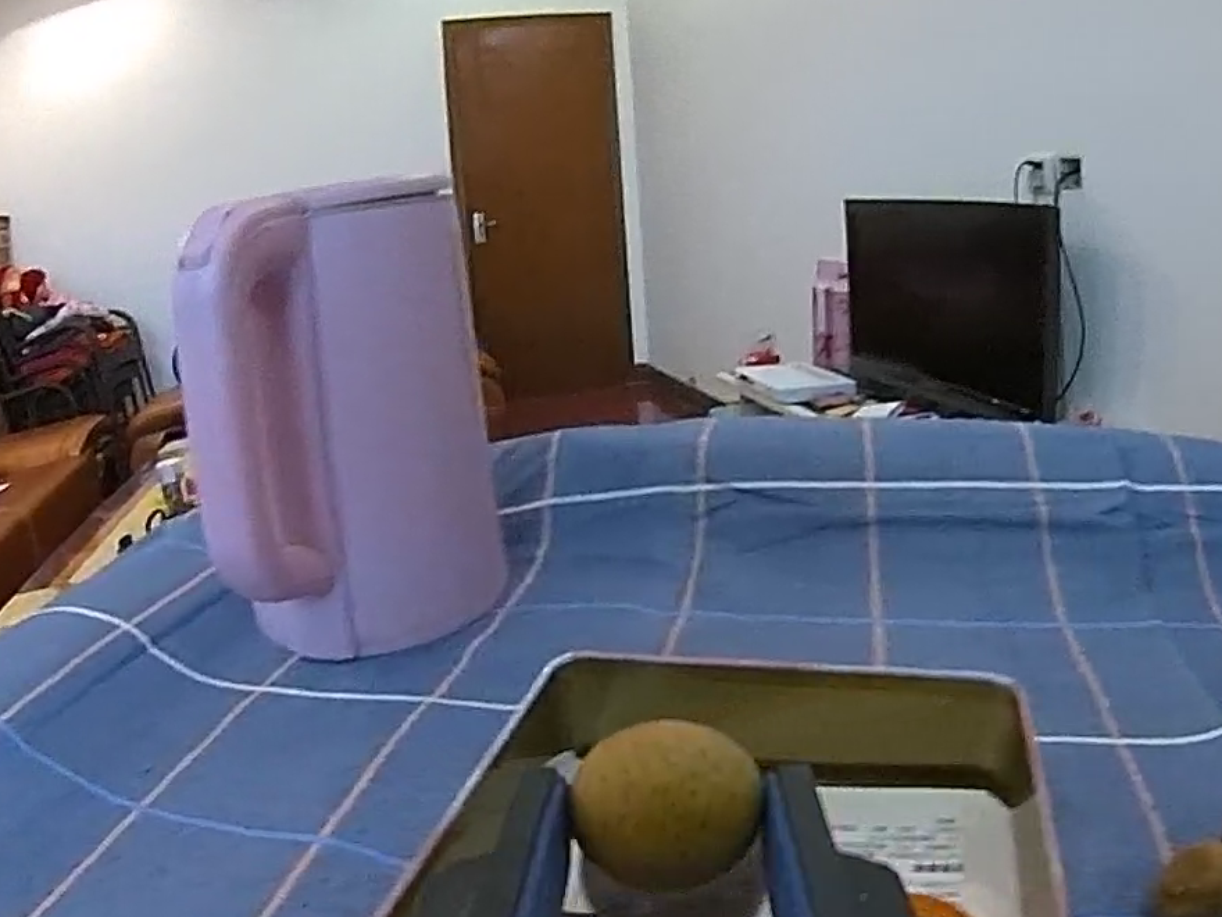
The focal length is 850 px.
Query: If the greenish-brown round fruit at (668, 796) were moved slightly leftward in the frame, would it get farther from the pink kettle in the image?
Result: no
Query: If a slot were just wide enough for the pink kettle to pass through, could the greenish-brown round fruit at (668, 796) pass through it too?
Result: yes
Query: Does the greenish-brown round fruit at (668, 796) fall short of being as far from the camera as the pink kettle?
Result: yes
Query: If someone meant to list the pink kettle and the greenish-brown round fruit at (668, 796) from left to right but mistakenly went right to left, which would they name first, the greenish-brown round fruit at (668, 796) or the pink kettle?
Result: the greenish-brown round fruit
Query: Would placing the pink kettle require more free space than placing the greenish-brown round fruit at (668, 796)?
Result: yes
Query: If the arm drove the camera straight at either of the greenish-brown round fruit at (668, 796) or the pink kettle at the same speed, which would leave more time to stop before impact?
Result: the pink kettle
